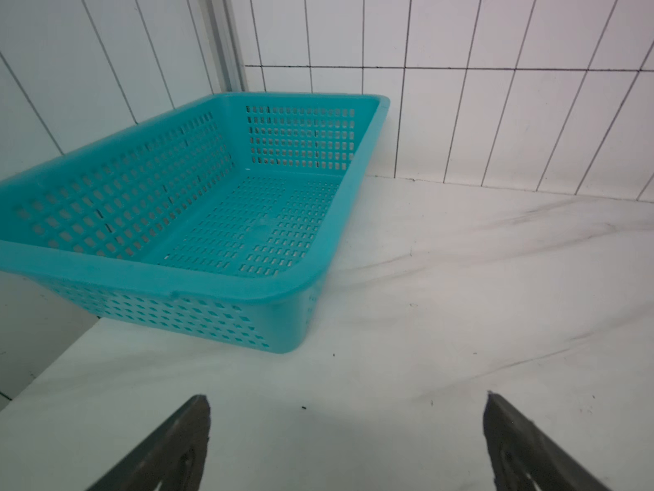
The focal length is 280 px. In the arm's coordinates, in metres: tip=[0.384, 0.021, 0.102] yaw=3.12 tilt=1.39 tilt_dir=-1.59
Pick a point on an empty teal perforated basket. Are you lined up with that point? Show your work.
Empty teal perforated basket: at (187, 274)
Going straight down, the gripper lands at: (337, 489)
Gap right in the picture ≈ -0.067 m
Gap up in the picture ≈ 0.047 m
Picture right, in the arm's axes = (cos(yaw), sin(yaw)) = (cos(3.12), sin(3.12)) = (-1.000, 0.022)
Picture up, in the arm's axes = (-sin(yaw), cos(yaw)) = (-0.022, -1.000)
Move = gap right * picture right + gap up * picture up = -0.067 * (-1.000, 0.022) + 0.047 * (-0.022, -1.000) = (0.066, -0.048) m
Target = tip + move = (0.384, 0.021) + (0.066, -0.048) = (0.450, -0.027) m
Length of the move = sqrt(0.066^2 + (-0.048)^2) = 0.082 m
Lined up (within 0.02 m)? 0.082 >= 0.02, so no
